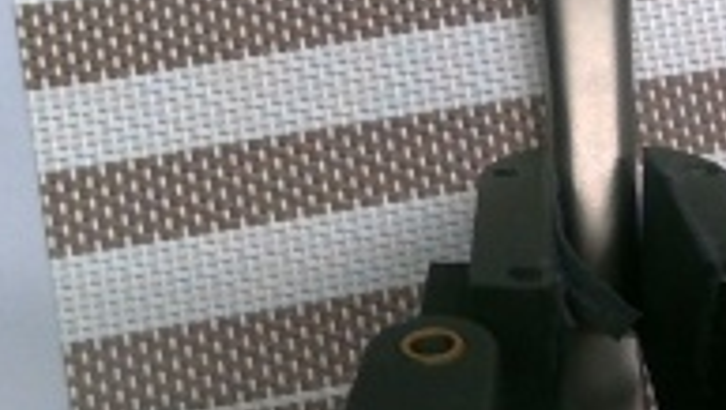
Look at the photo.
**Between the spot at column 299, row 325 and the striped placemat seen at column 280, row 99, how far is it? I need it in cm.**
3.0

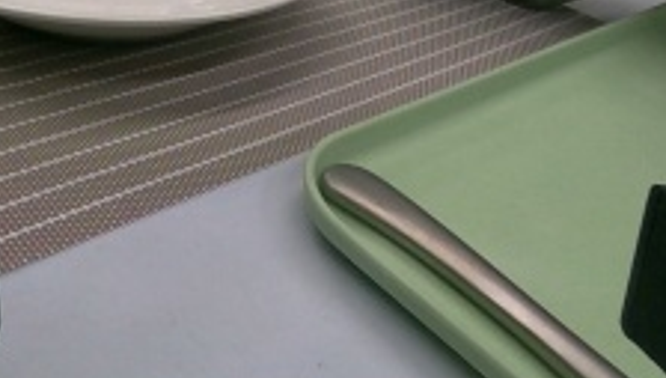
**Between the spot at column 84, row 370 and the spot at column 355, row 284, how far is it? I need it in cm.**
7.8

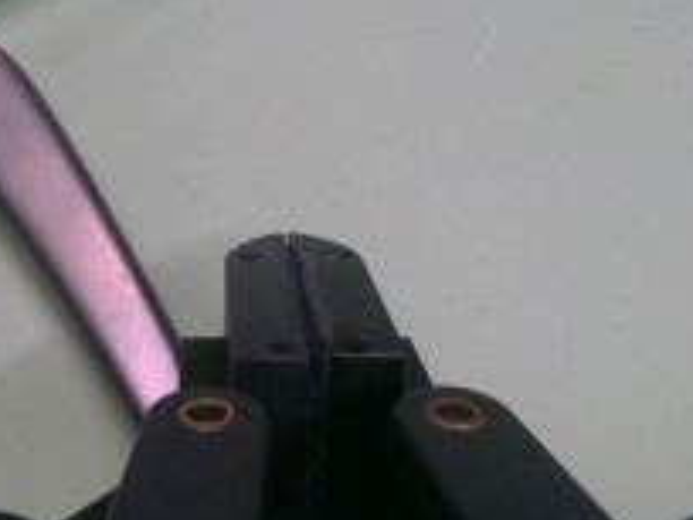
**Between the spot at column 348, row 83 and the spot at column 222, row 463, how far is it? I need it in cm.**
9.3

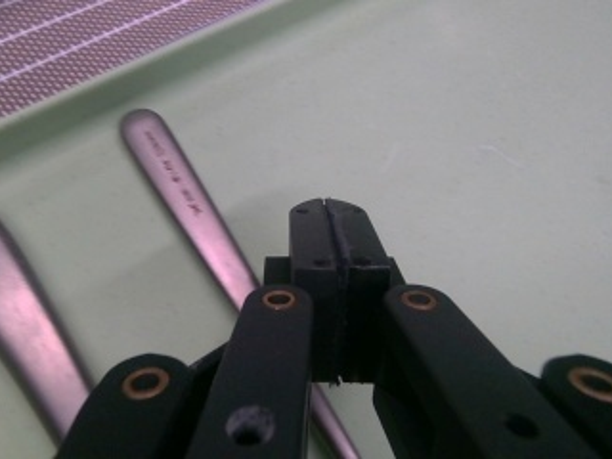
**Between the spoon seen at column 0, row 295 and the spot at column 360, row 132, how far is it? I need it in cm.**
11.1

